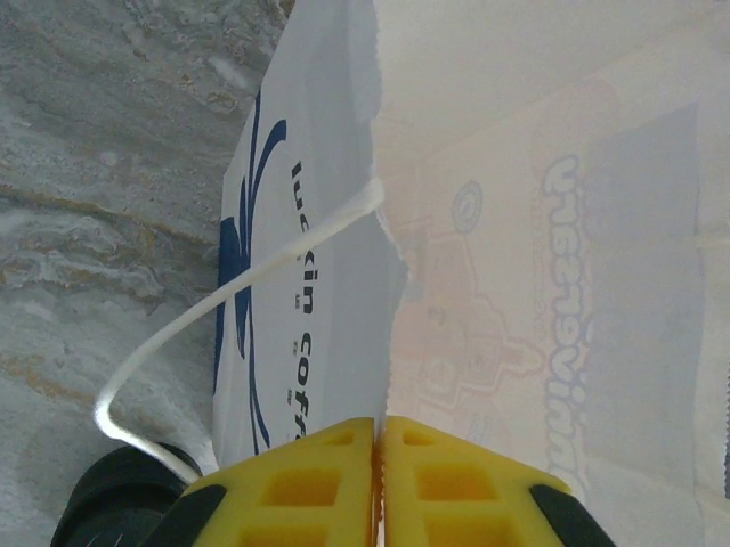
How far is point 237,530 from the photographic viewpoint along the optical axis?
0.180 feet

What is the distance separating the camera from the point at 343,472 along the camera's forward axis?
0.068 meters

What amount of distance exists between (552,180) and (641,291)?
0.046m

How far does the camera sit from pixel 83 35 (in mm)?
316

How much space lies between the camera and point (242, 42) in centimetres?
36.2

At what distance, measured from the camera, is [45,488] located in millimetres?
299

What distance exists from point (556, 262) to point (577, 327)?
23 mm

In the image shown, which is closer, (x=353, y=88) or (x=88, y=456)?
(x=353, y=88)

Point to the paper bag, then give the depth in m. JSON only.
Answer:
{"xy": [513, 228], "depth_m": 0.167}

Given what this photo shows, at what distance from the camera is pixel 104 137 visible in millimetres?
319

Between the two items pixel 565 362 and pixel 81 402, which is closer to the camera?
pixel 565 362

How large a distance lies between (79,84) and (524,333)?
0.340 meters

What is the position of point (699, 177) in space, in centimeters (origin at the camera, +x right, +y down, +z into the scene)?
(9.5, -2.8, 12.7)

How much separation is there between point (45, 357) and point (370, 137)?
33.1 cm

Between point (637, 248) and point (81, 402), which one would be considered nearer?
point (637, 248)

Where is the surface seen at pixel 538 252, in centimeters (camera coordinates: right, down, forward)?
(6.1, -0.8, 16.1)

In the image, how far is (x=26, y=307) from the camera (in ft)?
0.976

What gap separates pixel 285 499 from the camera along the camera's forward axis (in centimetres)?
6.9
